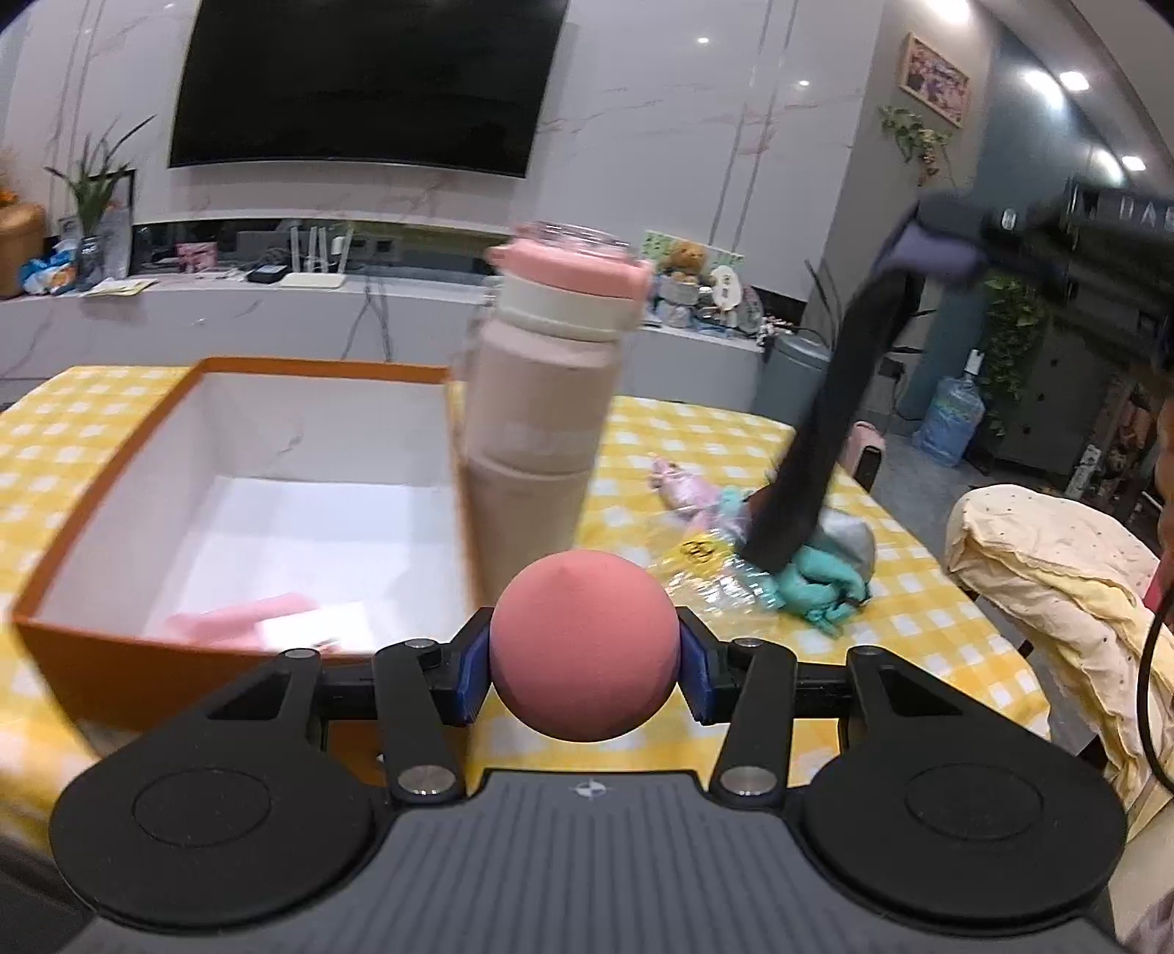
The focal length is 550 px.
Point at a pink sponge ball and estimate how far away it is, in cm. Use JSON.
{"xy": [585, 646], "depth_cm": 11.7}
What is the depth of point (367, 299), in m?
1.378
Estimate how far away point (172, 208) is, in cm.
123.5
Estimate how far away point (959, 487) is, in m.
2.039
